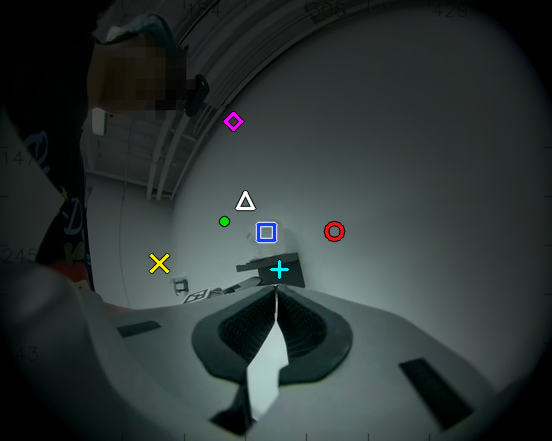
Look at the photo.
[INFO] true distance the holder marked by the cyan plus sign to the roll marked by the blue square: 0.132 m
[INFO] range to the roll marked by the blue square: 0.330 m
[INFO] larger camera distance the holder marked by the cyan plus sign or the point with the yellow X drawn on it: the point with the yellow X drawn on it
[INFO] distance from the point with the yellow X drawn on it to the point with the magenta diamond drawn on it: 2.140 m
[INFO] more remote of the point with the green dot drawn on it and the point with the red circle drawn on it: the point with the green dot drawn on it
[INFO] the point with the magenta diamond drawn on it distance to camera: 0.897 m
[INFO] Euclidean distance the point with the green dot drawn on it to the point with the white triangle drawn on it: 0.186 m
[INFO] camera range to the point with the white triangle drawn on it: 0.558 m
